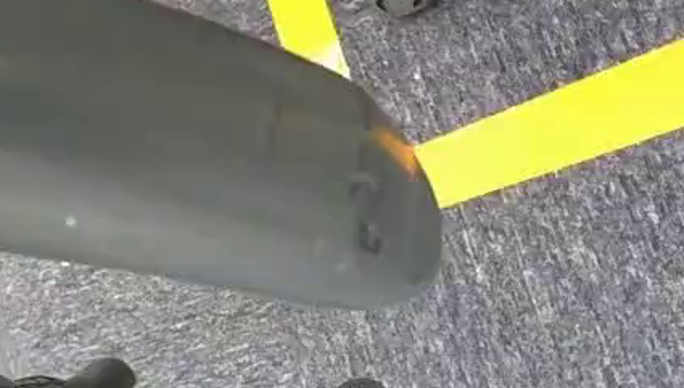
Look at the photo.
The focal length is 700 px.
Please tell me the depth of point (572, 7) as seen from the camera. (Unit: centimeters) 59.4 centimeters
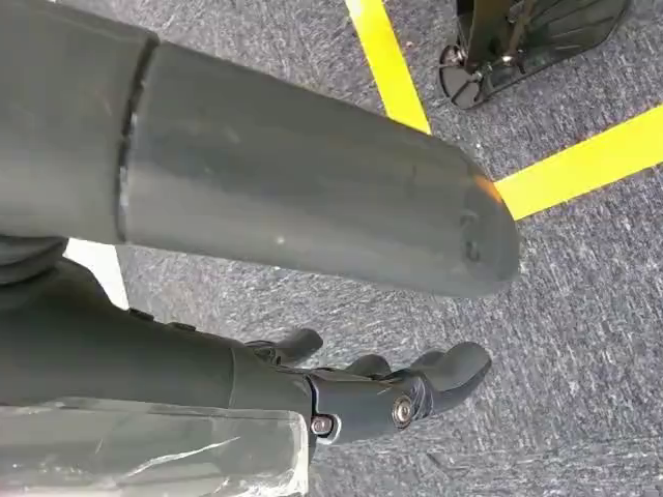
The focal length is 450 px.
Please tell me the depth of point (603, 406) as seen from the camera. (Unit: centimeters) 53.9 centimeters
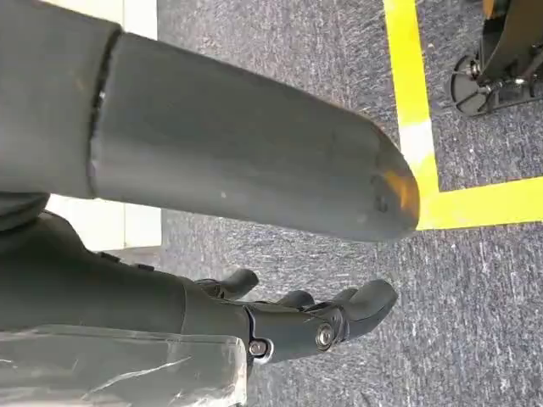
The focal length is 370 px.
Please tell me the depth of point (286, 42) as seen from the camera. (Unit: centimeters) 90.0 centimeters
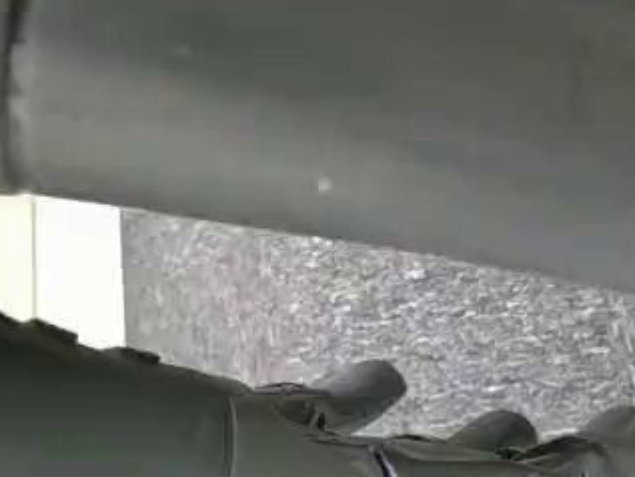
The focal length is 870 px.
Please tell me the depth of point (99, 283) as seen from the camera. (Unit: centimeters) 148.4 centimeters
